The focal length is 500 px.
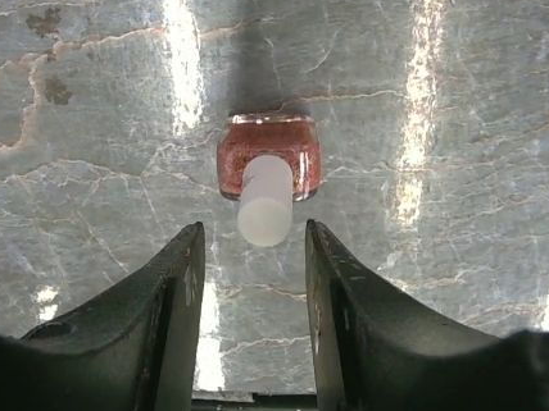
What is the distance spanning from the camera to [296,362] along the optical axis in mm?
253

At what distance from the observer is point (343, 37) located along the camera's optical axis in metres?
0.18

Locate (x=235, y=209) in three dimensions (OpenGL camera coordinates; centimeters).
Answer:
(-1.6, -0.1, -21.1)

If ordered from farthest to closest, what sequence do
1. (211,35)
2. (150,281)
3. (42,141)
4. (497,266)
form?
(497,266)
(42,141)
(211,35)
(150,281)

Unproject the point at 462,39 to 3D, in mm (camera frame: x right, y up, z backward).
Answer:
(67, 59, -177)

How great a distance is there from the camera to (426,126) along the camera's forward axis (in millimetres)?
193

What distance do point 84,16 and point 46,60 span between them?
0.02 meters

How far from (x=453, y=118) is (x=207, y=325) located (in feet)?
0.47

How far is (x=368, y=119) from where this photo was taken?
0.19 m

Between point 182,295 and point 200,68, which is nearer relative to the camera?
point 182,295

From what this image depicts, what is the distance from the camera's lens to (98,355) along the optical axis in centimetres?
5.8

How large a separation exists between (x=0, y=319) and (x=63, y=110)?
4.60 inches

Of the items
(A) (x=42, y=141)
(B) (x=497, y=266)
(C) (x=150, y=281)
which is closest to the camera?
(C) (x=150, y=281)

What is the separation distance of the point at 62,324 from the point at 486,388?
6.3cm

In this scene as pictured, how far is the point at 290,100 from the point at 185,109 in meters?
0.04

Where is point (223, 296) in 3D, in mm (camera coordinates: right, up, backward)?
(-23, -42, -233)

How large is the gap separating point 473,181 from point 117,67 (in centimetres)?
14.6

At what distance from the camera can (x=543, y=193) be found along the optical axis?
20.7 cm

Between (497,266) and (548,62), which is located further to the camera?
(497,266)

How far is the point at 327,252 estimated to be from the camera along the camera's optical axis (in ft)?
0.39

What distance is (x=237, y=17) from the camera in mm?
173

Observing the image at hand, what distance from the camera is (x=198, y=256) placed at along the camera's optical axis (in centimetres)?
14.1

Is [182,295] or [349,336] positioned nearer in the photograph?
[349,336]
